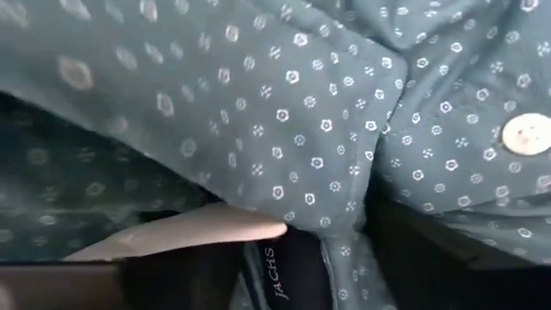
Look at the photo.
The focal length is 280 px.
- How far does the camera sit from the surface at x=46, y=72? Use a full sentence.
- The z-distance from the camera to the surface at x=46, y=72 is 61 mm.
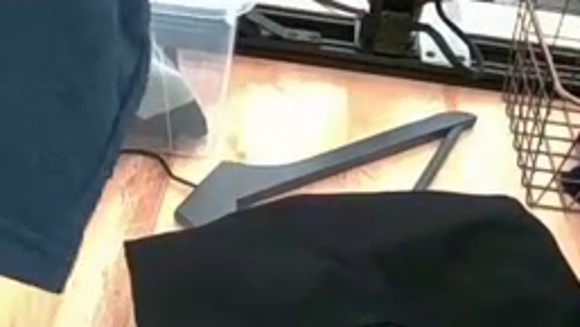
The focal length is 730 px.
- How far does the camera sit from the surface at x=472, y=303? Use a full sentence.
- The z-distance from the camera to the surface at x=472, y=303 is 452 mm.
